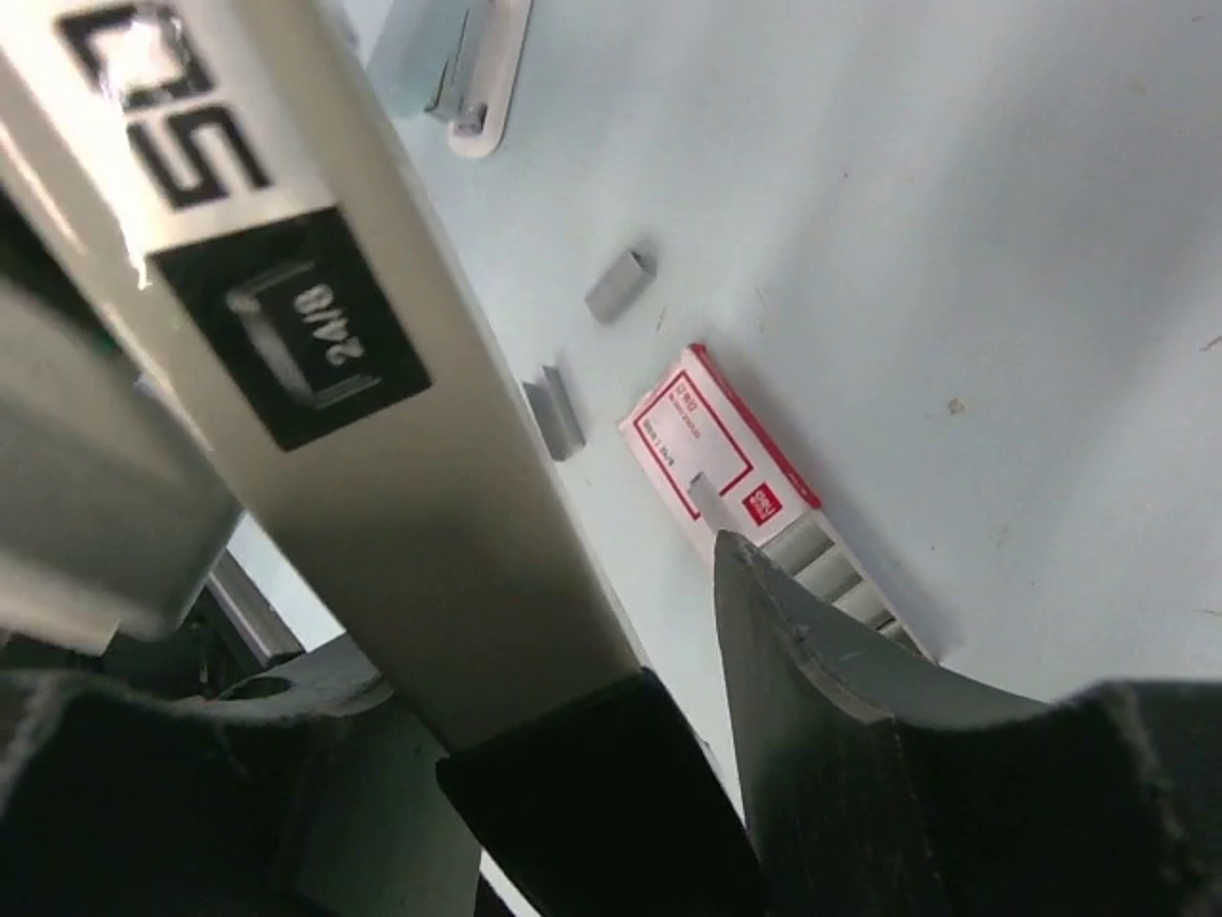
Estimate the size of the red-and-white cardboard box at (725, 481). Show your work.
Physical size ≈ 6.5 cm
Endpoints: (655, 388), (769, 539)
Size in the image = √((769 - 655)² + (539 - 388)²) = 189 px
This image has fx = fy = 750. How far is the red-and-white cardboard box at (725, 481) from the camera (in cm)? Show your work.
Distance from the camera = focal length × physical size / size in the image = 750 × 6.5 / 189 = 25.8 cm
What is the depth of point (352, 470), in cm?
6.1
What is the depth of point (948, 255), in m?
0.204
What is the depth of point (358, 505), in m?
0.062
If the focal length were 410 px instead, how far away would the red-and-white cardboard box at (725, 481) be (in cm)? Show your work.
Distance from the camera = focal length × physical size / size in the image = 410 × 6.5 / 189 = 14.1 cm
